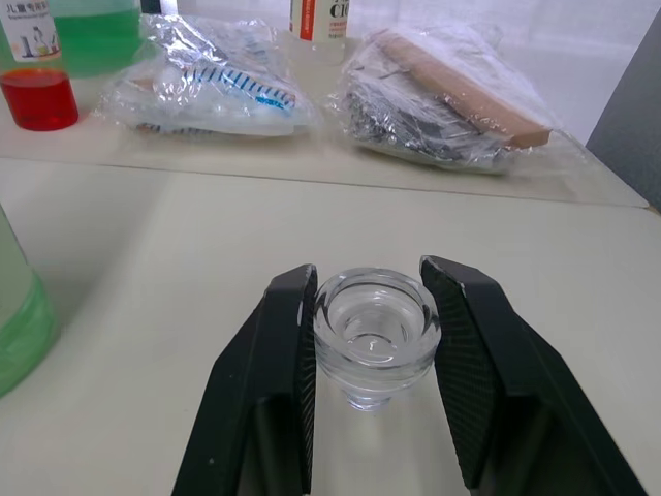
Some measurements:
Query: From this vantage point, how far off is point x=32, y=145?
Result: about 25 centimetres
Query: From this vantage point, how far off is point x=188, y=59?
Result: about 27 centimetres
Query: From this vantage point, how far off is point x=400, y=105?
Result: about 31 centimetres
